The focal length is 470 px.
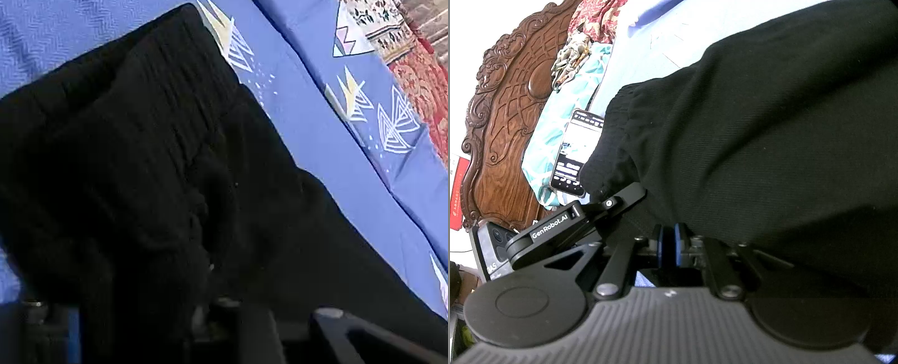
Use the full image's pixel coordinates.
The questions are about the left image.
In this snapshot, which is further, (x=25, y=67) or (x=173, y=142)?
(x=25, y=67)

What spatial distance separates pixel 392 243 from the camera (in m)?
0.50

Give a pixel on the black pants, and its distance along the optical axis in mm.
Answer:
[137,169], 119 mm

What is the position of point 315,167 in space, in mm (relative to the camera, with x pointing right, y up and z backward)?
(79, 12, -396)

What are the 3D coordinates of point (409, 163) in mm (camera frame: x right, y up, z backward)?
(276, 25, -654)

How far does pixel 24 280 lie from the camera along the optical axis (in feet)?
0.37

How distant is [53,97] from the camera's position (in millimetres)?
129

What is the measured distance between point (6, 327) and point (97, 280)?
1.36 inches

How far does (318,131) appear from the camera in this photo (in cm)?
45.9

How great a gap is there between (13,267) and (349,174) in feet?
1.36

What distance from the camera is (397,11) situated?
90.9 centimetres

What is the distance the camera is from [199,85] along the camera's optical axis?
0.576 ft

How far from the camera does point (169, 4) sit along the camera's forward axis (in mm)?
295

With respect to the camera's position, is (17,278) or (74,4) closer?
(17,278)

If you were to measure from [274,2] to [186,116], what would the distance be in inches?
16.63

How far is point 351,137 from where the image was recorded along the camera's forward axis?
568mm

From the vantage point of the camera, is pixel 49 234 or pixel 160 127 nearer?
pixel 49 234

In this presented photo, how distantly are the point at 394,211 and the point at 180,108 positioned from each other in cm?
48.5
